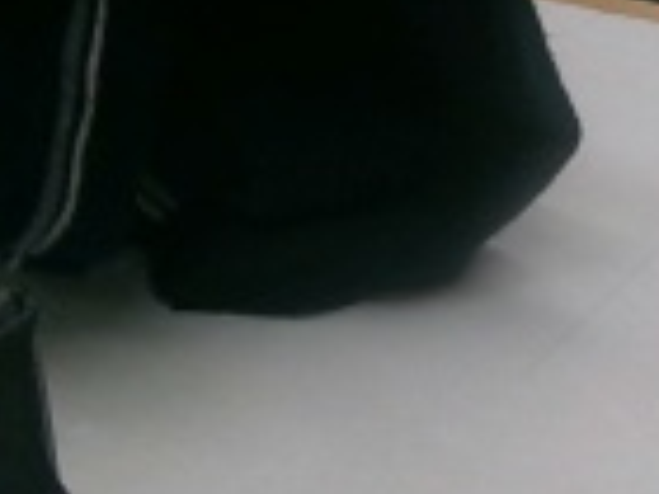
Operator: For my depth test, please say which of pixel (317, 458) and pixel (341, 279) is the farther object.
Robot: Pixel (341, 279).
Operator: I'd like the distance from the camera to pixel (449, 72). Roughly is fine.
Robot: 23 centimeters.
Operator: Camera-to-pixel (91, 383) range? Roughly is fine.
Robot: 24 centimeters.
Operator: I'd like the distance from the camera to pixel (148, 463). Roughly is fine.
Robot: 21 centimeters.
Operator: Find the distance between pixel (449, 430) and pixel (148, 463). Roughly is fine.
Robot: 6 centimeters.
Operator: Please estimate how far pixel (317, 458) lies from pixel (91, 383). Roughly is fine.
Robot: 6 centimeters.
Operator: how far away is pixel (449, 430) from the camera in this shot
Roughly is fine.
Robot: 22 centimeters.
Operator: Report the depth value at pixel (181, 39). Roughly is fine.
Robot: 23 centimeters.
